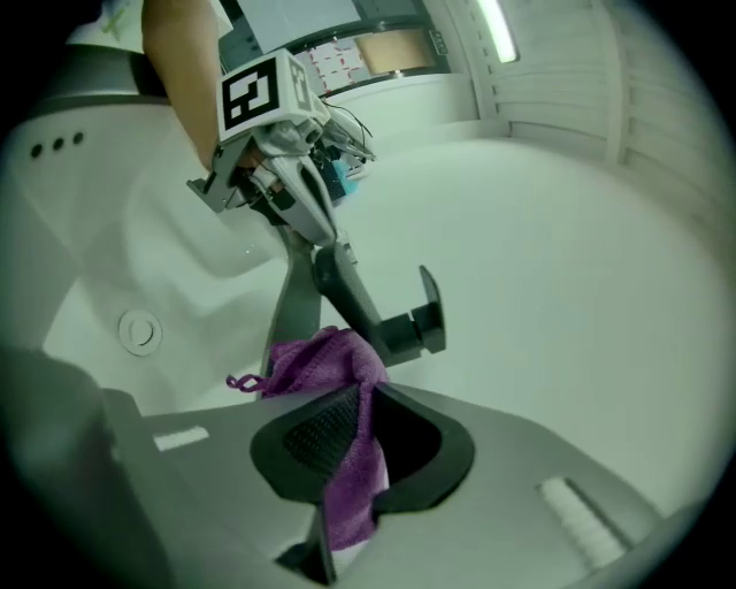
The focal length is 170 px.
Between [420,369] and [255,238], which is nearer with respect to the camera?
[420,369]

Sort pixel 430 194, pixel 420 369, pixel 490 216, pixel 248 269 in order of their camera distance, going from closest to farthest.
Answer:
pixel 420 369, pixel 248 269, pixel 490 216, pixel 430 194

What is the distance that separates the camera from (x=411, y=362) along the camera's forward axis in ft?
0.72

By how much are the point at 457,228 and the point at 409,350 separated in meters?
0.35

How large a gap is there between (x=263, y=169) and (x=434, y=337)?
22.6 cm

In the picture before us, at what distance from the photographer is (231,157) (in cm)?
10.5

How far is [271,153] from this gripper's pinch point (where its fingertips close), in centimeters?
18.5

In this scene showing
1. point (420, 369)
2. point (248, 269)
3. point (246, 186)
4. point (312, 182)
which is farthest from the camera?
point (248, 269)

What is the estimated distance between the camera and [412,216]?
482 mm

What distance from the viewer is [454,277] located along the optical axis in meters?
0.29

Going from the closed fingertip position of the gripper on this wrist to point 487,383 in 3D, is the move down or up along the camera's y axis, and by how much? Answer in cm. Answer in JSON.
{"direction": "down", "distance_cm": 5.4}

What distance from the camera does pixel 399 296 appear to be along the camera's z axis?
0.990ft

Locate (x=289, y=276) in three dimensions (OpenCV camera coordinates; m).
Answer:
(-0.129, -0.028, 0.266)

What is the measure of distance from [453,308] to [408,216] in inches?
13.62

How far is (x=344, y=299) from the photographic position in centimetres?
10.0

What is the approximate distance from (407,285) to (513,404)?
0.781ft

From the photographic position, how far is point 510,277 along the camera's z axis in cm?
24.7

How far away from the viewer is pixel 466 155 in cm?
87.3

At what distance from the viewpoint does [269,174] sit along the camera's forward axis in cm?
12.5

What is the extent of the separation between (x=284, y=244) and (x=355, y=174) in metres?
1.09

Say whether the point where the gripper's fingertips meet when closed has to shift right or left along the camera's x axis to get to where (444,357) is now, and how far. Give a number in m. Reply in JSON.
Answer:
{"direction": "right", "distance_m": 0.106}

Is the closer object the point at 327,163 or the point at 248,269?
the point at 248,269

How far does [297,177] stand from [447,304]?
0.26 m

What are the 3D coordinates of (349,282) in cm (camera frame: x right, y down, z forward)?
(-1.2, -0.7, 10.1)

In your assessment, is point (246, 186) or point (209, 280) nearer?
point (246, 186)

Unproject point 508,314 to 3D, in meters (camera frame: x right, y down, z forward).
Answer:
(0.203, 0.031, 0.211)

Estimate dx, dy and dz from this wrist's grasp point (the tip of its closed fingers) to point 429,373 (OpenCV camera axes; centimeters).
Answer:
(8.4, 4.8, 9.6)
